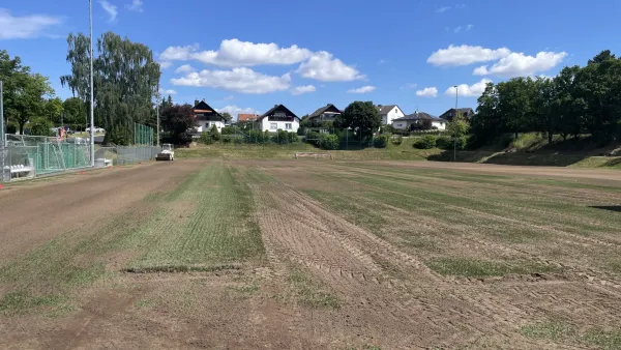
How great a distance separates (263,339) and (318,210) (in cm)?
839

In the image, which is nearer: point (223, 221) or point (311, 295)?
point (311, 295)

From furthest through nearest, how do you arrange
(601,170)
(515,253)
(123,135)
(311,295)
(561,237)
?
(123,135)
(601,170)
(561,237)
(515,253)
(311,295)

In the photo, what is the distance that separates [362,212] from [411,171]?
88.9 ft

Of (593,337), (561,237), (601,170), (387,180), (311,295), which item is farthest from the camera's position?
(601,170)

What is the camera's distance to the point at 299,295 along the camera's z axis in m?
5.24

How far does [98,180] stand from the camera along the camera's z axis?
22531 millimetres

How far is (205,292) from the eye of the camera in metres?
5.30

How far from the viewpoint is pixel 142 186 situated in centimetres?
1897

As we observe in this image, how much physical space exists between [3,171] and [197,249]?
1819cm

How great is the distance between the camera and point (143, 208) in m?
12.3

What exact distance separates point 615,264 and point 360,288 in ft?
14.1

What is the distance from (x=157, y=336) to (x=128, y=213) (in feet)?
26.1

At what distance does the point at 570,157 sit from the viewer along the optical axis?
58594 mm

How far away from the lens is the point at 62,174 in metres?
27.0

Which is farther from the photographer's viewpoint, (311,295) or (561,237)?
(561,237)

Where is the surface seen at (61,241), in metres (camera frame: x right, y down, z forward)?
(-4.67, 1.25, 8.01)

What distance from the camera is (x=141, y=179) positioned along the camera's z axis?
76.3 ft

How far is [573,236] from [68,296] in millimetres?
9144

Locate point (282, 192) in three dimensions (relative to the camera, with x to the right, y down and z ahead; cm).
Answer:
(-118, 71, 1766)

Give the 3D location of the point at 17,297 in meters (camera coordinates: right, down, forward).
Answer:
(-3.47, 1.45, 5.05)

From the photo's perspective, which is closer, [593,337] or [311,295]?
[593,337]

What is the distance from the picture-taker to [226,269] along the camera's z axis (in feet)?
20.4
